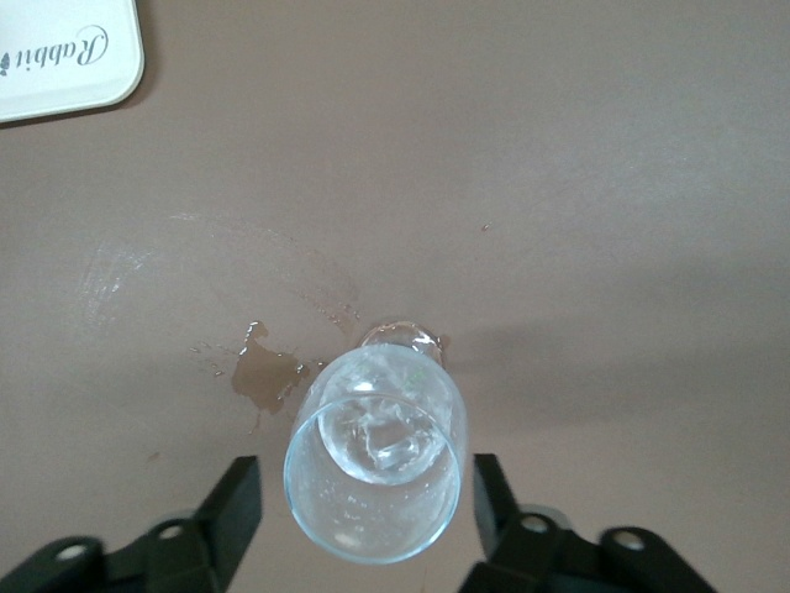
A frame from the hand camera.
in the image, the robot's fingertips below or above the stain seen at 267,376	Below.
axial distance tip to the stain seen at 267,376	20.8 cm.
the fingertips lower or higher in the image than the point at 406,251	Lower.
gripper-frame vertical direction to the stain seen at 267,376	Down.
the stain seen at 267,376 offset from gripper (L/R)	8.9 cm left.
